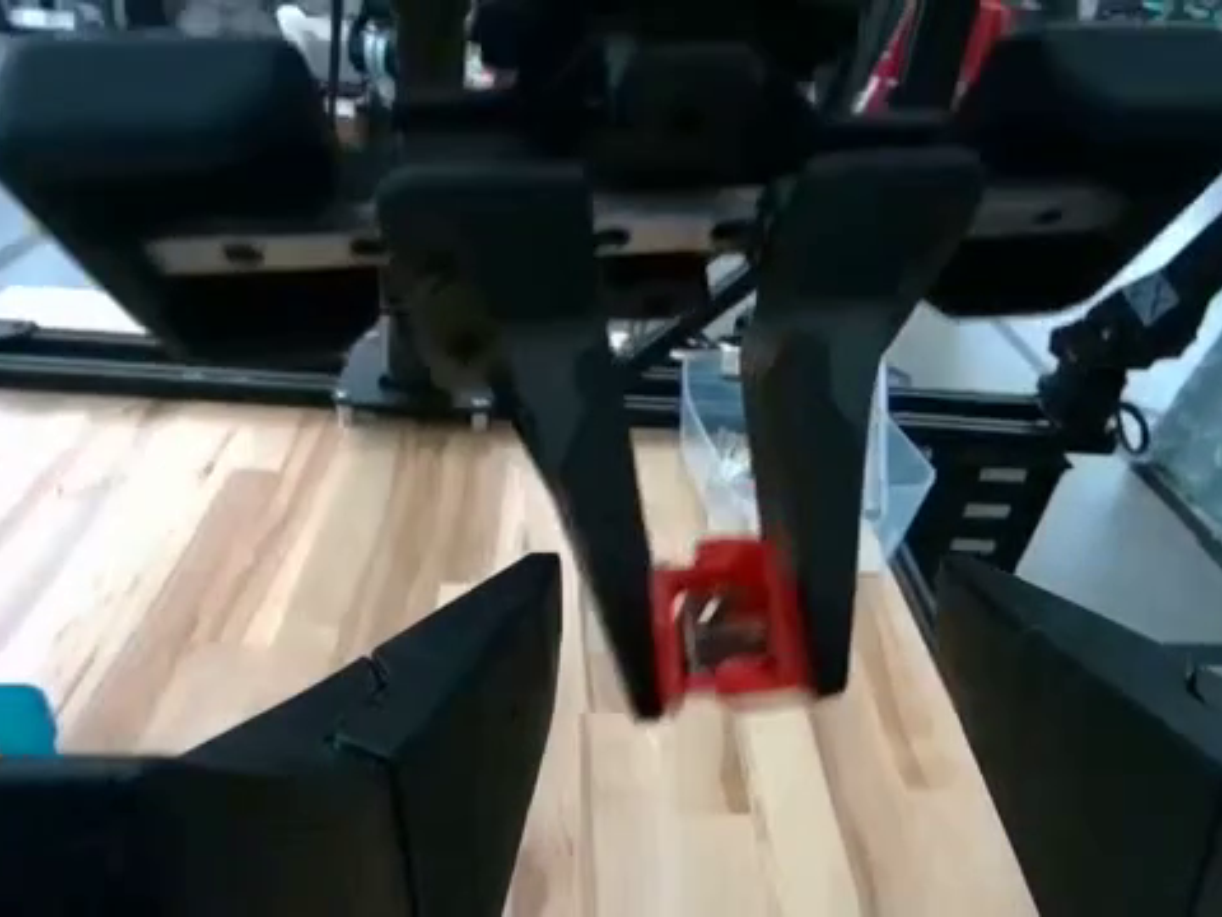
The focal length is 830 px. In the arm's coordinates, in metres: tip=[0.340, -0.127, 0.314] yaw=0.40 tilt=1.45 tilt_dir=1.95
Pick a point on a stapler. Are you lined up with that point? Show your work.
Stapler: at (724, 625)
Spot straight below the gripper: (744, 660)
Gap right in the image: about -0.003 m
Gap up in the image: about 0.004 m
Image right, in the arm's axes = (cos(yaw), sin(yaw)) = (cos(0.40), sin(0.40)) = (0.921, 0.389)
Image up, in the arm's axes = (-sin(yaw), cos(yaw)) = (-0.389, 0.921)
Move = gap right * image right + gap up * image up = -0.003 * (0.921, 0.389) + 0.004 * (-0.389, 0.921) = (-0.004, 0.003) m
Target = tip + move = (0.340, -0.127) + (-0.004, 0.003) = (0.336, -0.124) m
Length of the move = sqrt((-0.004)^2 + 0.003^2) = 0.005 m
Lined up (within 0.02 m)? 0.005 < 0.02, so yes
